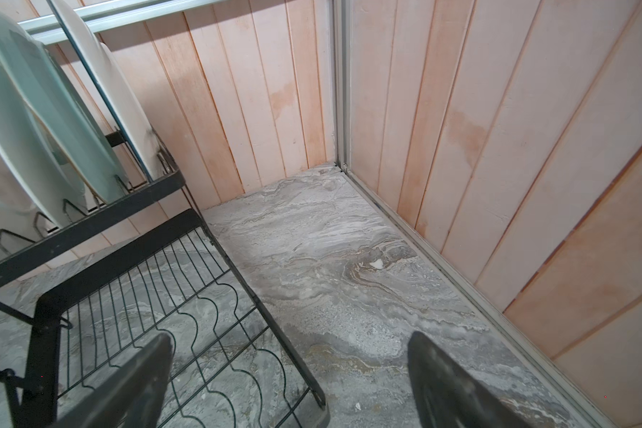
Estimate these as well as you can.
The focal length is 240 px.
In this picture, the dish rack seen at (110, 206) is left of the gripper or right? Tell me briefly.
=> From what I can see, left.
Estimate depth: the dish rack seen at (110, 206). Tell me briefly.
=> 21.8cm or so.
